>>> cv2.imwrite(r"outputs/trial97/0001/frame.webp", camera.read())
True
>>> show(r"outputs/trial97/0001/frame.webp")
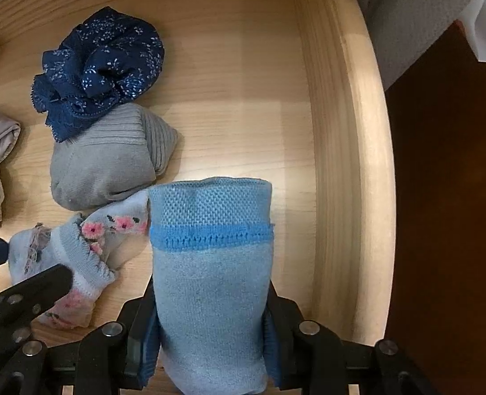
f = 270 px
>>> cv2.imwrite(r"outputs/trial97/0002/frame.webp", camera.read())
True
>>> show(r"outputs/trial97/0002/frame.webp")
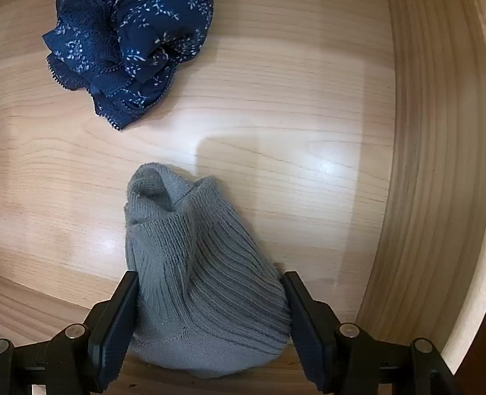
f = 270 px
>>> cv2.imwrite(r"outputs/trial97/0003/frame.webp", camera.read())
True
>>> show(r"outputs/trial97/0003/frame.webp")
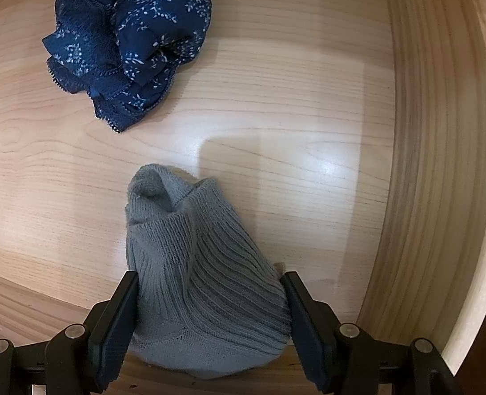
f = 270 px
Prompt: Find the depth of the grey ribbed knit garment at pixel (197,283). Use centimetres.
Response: 9.5

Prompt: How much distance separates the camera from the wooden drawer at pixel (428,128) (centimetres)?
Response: 10.2

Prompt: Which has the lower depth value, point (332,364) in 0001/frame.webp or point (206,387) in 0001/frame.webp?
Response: point (332,364) in 0001/frame.webp

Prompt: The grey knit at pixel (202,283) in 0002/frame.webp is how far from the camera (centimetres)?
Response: 9.3

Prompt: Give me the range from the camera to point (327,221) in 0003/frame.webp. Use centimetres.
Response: 14.4

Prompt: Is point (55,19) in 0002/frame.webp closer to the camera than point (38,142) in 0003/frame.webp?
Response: Yes.

